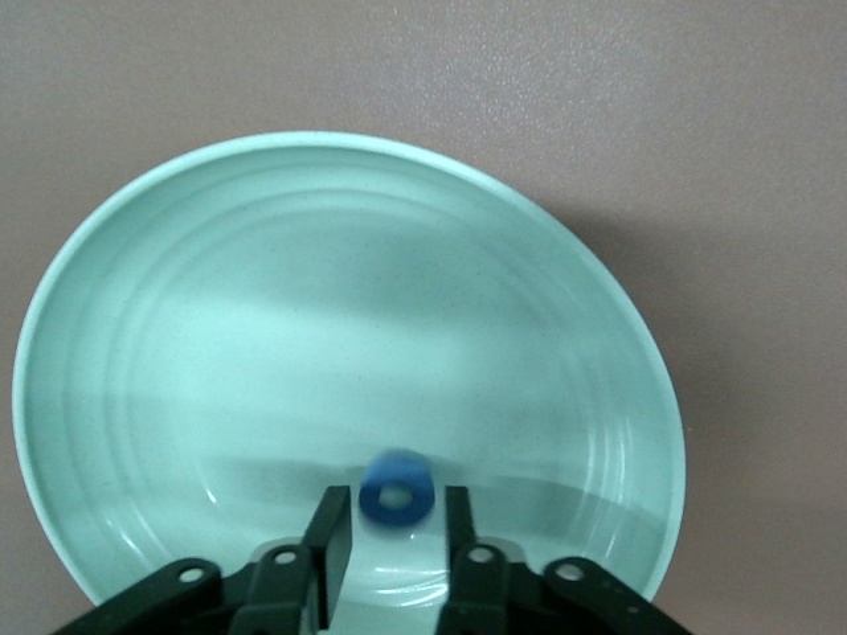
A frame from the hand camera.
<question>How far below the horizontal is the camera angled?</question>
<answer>about 73°</answer>
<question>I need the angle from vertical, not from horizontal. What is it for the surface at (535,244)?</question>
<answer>about 47°</answer>
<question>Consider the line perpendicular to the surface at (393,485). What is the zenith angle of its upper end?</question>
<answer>about 16°</answer>
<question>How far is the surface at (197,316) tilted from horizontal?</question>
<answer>about 12°</answer>
